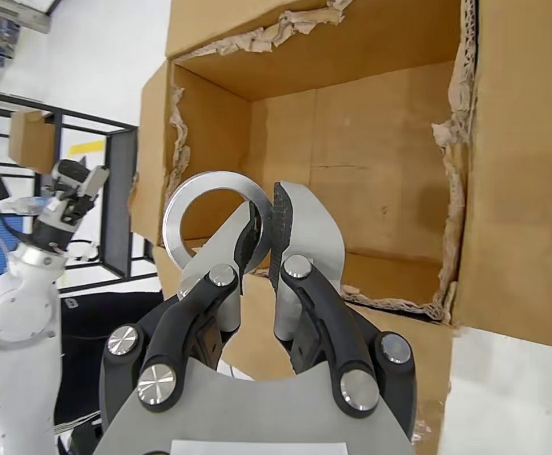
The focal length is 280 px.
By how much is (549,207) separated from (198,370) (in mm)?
172

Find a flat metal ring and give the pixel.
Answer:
(175, 234)

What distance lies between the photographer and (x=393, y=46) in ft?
0.805

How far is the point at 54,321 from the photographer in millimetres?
405

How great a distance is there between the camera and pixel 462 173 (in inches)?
6.06

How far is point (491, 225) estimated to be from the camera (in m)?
0.144

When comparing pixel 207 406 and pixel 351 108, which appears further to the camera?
pixel 351 108

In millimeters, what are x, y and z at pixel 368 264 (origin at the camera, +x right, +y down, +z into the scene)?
(99, 40, 306)

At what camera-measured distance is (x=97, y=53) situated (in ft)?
7.519

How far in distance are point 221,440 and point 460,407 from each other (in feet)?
1.157

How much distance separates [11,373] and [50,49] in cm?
471.8

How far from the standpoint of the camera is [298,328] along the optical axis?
9.3cm

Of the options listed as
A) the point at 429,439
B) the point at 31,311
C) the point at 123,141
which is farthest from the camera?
the point at 123,141

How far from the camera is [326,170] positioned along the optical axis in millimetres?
366

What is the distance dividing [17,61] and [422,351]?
6.006m

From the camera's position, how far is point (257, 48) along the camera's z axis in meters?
0.246

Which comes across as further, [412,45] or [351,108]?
[351,108]

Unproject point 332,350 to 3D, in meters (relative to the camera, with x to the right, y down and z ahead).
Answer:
(0.013, 0.030, 0.070)
